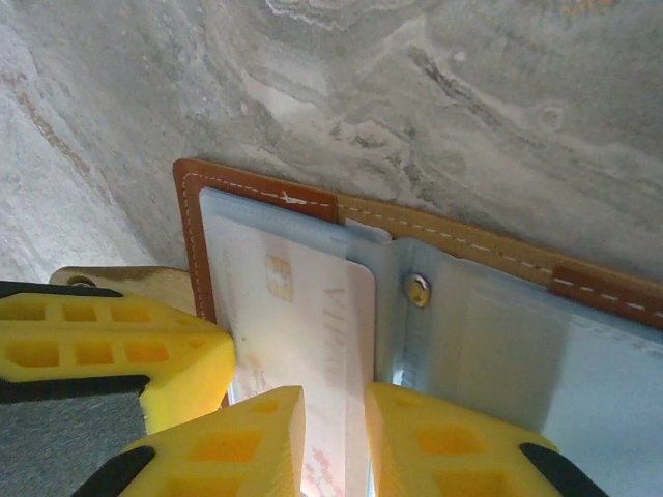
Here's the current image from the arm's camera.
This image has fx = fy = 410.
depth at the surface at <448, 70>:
6.6 centimeters
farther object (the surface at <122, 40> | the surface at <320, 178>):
the surface at <122, 40>
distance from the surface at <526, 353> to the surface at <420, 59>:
5.3 centimeters
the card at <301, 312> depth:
9.7 centimeters
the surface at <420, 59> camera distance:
6.8 centimeters
